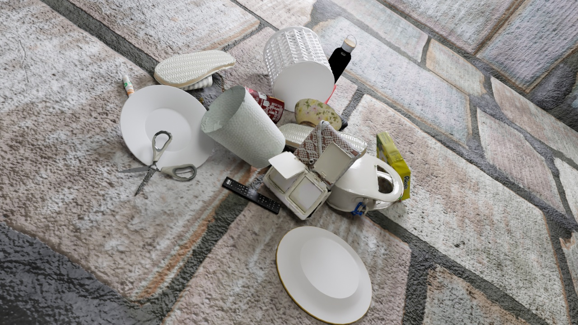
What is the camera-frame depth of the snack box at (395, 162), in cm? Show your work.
Opposite edges: (376, 134), (410, 196)
True span across the view ≈ 20.3 cm
Span in pixels = √((410 - 376)² + (196 - 134)²) = 71 px
Focal length ≈ 410 px
Distance = focal length × true span / span in pixels = 410 × 20.3 / 71 = 117.2 cm
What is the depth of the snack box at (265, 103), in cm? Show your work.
Opposite edges: (245, 87), (276, 123)
True span across the view ≈ 13.0 cm
Span in pixels = √((276 - 245)² + (123 - 87)²) = 48 px
Distance = focal length × true span / span in pixels = 410 × 13.0 / 48 = 111.0 cm
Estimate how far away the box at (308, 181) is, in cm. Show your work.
Opposite edges: (333, 142), (285, 205)
True span across the view ≈ 17.3 cm
Span in pixels = √((333 - 285)² + (205 - 142)²) = 79 px
Distance = focal length × true span / span in pixels = 410 × 17.3 / 79 = 89.8 cm
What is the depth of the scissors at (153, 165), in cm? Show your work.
Opposite edges: (118, 172), (170, 133)
True span across the view ≈ 13.2 cm
Span in pixels = √((170 - 118)² + (172 - 133)²) = 65 px
Distance = focal length × true span / span in pixels = 410 × 13.2 / 65 = 83.3 cm
